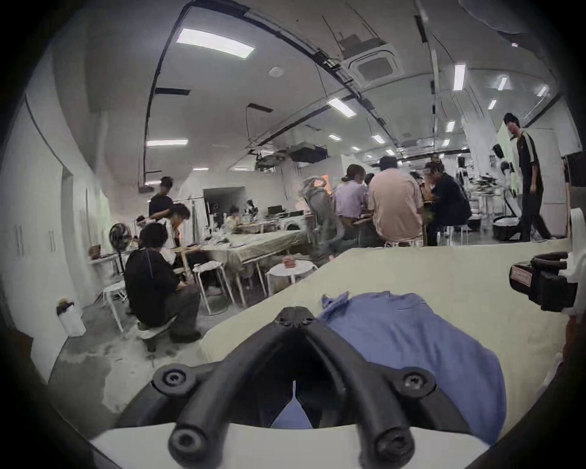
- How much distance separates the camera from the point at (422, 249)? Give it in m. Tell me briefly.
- Around 0.916 metres.
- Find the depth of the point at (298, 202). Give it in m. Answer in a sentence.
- That's 7.499 metres.
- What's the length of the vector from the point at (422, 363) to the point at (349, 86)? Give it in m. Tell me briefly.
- About 4.737 metres apart.
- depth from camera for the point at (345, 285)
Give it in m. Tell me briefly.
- Roughly 0.726 metres from the viewpoint.
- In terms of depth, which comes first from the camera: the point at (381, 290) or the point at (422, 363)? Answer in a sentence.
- Pretty sure it's the point at (422, 363).
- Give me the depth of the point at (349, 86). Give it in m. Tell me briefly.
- Looks like 2.953 metres.
